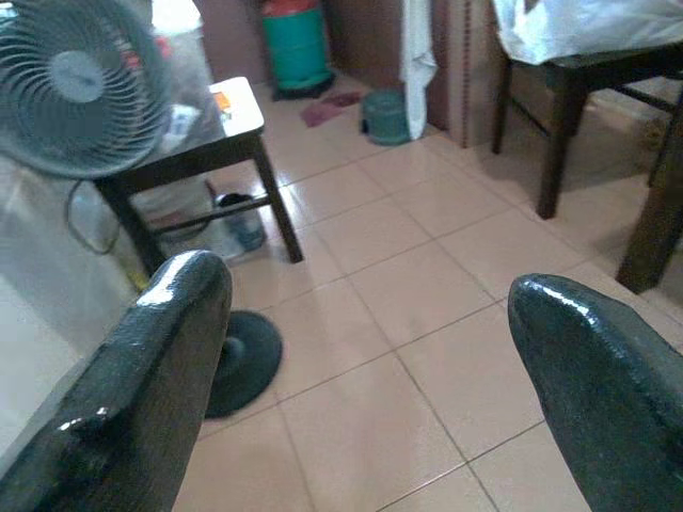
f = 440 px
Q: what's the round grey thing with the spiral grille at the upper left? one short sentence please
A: it's an electric fan.
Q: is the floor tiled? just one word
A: yes
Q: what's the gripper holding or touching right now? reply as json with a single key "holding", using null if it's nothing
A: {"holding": null}
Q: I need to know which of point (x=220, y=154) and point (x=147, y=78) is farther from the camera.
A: Point (x=220, y=154).
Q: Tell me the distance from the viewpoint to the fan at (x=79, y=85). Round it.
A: 0.54 m.
